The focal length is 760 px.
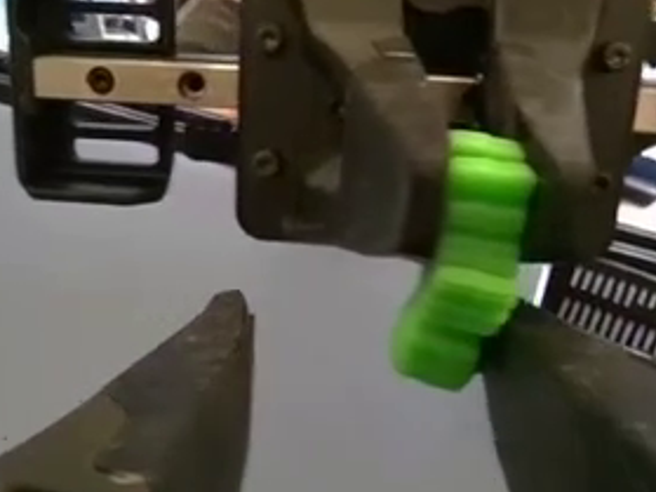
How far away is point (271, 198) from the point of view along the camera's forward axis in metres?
0.153

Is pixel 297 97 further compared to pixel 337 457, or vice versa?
pixel 337 457

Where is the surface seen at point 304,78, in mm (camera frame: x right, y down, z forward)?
(-5, -32, 144)

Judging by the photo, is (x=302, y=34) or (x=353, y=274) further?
(x=353, y=274)

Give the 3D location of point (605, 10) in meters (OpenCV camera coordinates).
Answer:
(0.051, -0.043, 0.140)

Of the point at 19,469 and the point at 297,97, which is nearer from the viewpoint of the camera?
the point at 19,469

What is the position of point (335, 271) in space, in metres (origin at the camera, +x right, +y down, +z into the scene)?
(0.004, 0.017, 0.516)

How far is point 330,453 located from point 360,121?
0.274 metres

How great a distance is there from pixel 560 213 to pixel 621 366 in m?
0.019

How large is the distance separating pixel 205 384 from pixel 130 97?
102mm

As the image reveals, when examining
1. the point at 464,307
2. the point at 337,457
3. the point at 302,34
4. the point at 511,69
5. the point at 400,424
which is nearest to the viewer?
the point at 464,307

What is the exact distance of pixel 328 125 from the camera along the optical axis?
0.484ft

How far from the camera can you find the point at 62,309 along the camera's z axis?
1.333ft

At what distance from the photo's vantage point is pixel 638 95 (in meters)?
0.144

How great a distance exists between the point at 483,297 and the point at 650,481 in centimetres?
3.1

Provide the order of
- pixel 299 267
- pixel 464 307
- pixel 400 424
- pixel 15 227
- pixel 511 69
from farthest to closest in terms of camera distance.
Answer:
pixel 299 267 > pixel 15 227 > pixel 400 424 > pixel 511 69 > pixel 464 307

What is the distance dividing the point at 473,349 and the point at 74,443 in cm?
5.3

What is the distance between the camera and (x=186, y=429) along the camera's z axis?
66 mm

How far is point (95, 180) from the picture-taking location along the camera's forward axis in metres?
0.172

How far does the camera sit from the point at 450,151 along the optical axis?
9.3 centimetres

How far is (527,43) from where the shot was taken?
13.1 centimetres

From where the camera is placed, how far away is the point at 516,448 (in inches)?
3.66
